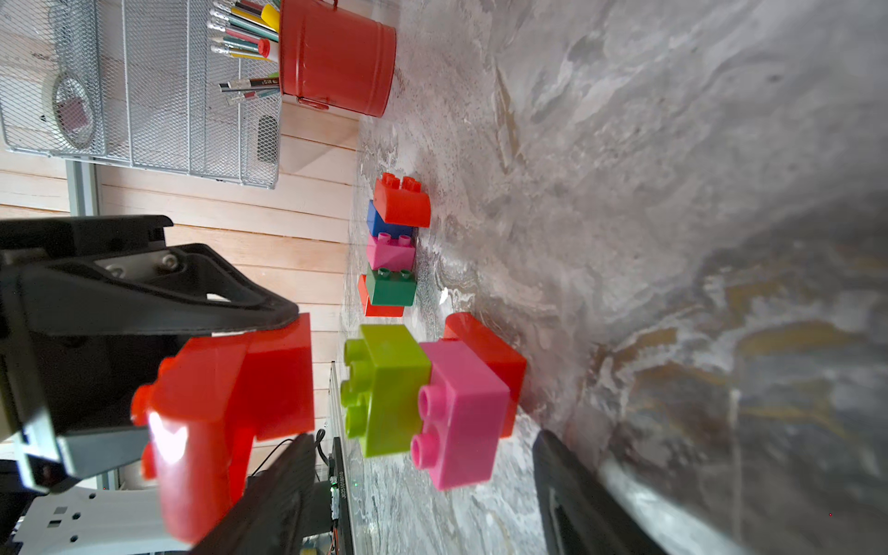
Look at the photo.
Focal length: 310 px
- Would the blue brick near (374, 226) need a longer hook than the pink brick near (464, 397) to pull it in to the camera?
Options: yes | no
- yes
- If a sensor reports each object's distance from the lens in meters, which reading would be lower, the blue brick near (374, 226) or the pink brick near (464, 397)?
Options: the blue brick | the pink brick
- the pink brick
- On which side of the blue brick near (374, 226), left or right as the camera sees it, should a brace go so it doesn't tip when the gripper pushes it sideways?
Options: right | left
- left
